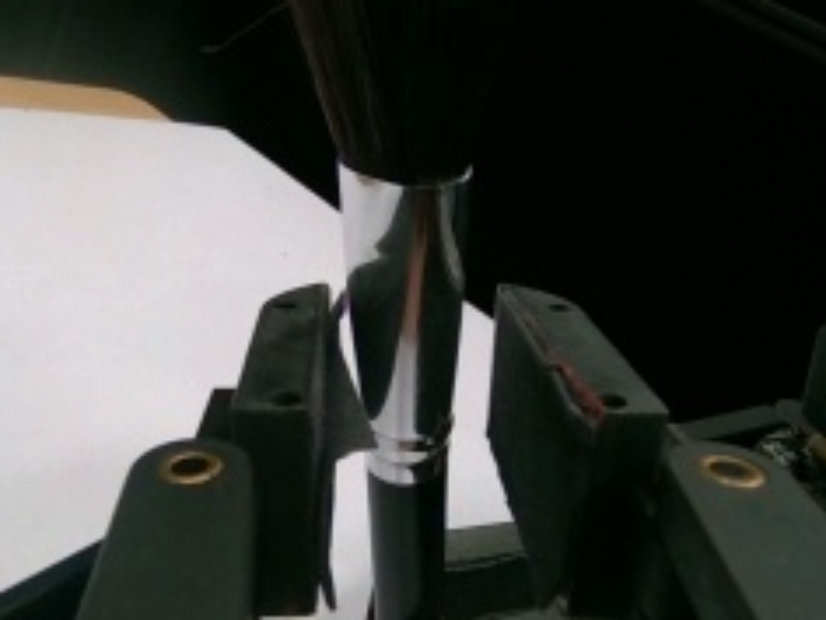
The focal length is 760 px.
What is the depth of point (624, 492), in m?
0.07
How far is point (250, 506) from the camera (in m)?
0.07
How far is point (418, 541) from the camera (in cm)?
11.4
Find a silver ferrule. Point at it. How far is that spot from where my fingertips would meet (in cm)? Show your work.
Where the fingertips would meet: pixel (405, 367), depth ≈ 11.4 cm
Silver ferrule: pixel (404, 218), depth ≈ 8.4 cm
Forward = object depth − fingertip depth = 8.4 − 11.4 = -3.0 cm
Right of the fingertips ≈ -0.3 cm
Down from the fingertips ≈ -1.8 cm
Total distance = √(forward² + right² + down²) = √((-3.0)² + (-0.3)² + (-1.8)²) = 3.5 cm
